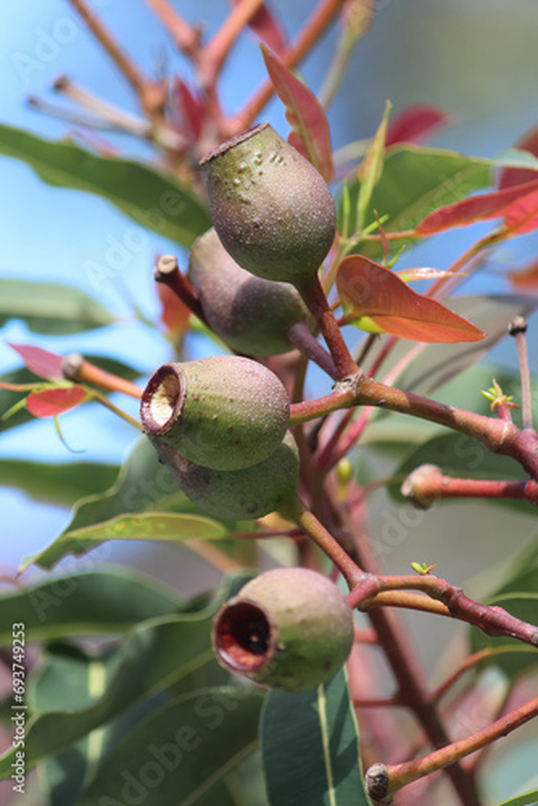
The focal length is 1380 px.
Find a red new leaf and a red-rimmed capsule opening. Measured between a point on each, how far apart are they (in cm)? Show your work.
Red new leaf: pixel (397, 305), depth ~ 28.5 cm
Red-rimmed capsule opening: pixel (242, 637), depth ~ 25.7 cm
Offset in the image plane ~ 7.1 cm
Depth offset = 28.5 - 25.7 = 2.8 cm
Distance = sqrt(offset in the image plane**2 + depth offset**2) = sqrt(7.1**2 + 2.8**2) = 7.6 cm
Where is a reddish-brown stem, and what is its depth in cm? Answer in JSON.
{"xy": [327, 328], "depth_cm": 27.7}
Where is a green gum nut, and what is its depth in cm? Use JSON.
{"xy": [269, 207], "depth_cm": 26.7}
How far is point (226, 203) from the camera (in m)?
0.270
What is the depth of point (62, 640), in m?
0.410
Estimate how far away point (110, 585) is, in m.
0.406
